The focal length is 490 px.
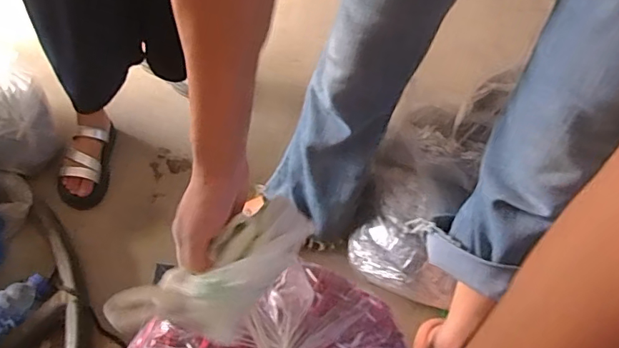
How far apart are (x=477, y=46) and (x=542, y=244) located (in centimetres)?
127.5

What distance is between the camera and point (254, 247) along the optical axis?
42.0cm

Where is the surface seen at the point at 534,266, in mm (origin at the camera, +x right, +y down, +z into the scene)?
(121, 52, 296)

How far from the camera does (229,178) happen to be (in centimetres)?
42.6

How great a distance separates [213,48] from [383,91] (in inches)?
12.90

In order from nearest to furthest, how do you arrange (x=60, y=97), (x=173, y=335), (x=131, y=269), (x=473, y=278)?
(x=173, y=335)
(x=473, y=278)
(x=131, y=269)
(x=60, y=97)

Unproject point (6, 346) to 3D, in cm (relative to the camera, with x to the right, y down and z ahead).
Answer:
(-49.8, 28.6, 72.0)

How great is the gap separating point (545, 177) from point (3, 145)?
897mm

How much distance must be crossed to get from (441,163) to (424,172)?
0.028 meters

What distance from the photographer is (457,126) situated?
2.671 ft

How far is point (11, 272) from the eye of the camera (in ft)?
2.751

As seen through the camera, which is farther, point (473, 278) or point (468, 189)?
point (468, 189)

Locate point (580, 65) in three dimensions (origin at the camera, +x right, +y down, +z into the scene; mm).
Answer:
(244, -100, 508)

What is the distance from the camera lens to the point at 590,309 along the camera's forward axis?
0.261 metres

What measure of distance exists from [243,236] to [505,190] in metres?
0.333

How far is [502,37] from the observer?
1.451 meters

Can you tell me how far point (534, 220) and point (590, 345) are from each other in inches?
14.89

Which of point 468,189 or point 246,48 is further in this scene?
point 468,189

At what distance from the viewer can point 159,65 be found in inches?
42.66

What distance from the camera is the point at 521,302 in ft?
0.957

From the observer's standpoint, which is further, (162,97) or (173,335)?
(162,97)

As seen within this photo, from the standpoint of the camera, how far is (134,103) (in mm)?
1179

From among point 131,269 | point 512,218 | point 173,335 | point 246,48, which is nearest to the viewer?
point 246,48
